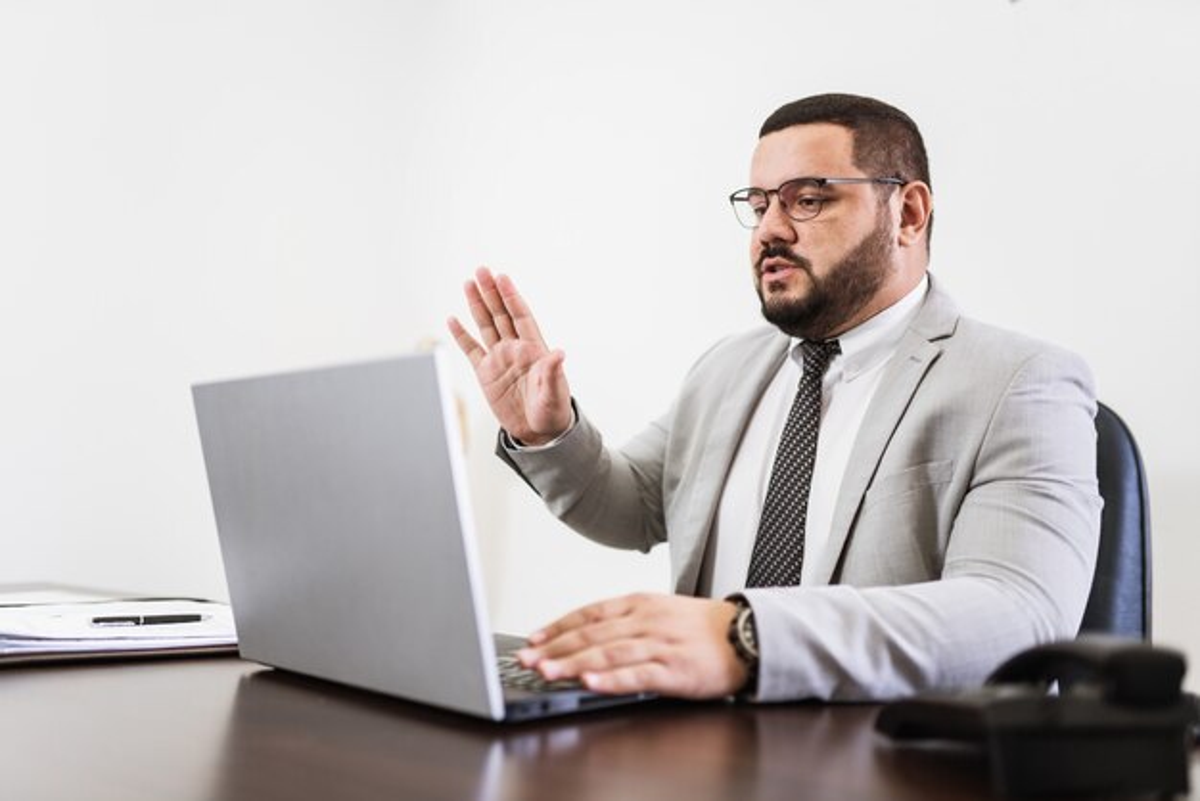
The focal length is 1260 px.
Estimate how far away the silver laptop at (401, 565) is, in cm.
100.5
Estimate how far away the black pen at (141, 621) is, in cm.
146.1
